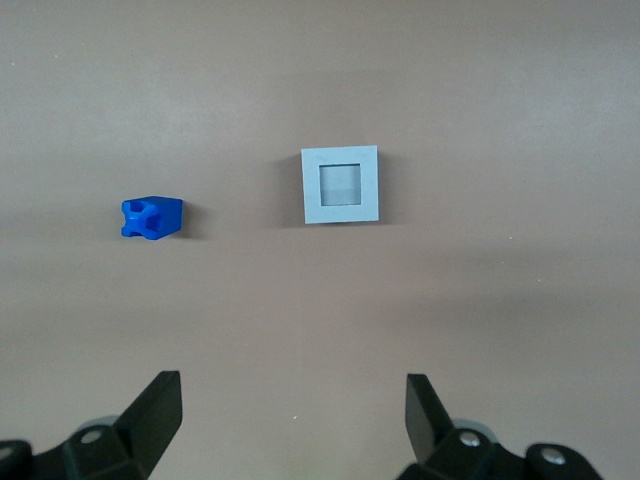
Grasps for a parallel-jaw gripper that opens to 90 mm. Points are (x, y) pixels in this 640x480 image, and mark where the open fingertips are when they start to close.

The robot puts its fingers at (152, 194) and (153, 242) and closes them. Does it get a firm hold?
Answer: Yes

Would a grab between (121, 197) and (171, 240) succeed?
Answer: Yes

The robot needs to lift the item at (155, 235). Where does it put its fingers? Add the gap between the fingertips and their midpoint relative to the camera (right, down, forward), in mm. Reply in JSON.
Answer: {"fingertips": [[129, 244], [167, 193]], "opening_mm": 86, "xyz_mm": [-226, -28, 493]}

